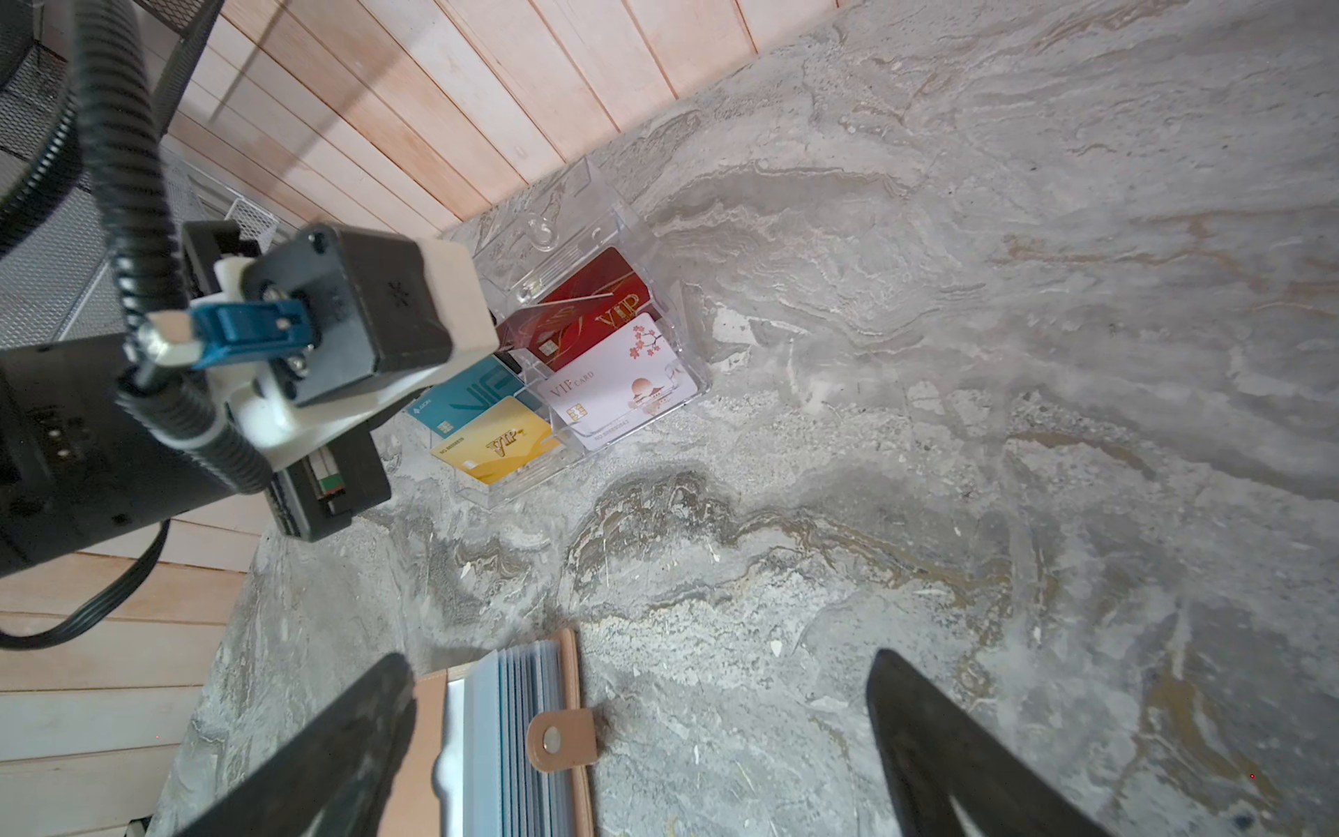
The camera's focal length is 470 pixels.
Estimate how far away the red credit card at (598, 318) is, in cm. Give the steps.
Physical span: about 7.2 cm
Opposite edges: (533, 353), (649, 293)
Apparent span = sqrt((649 - 533)^2 + (353 - 293)^2) = 131 px
Distance = focal length * physical span / apparent span = 470 * 7.2 / 131 = 25.8 cm
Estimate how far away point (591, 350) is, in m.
0.258
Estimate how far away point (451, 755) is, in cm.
27.7
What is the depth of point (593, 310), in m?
0.243
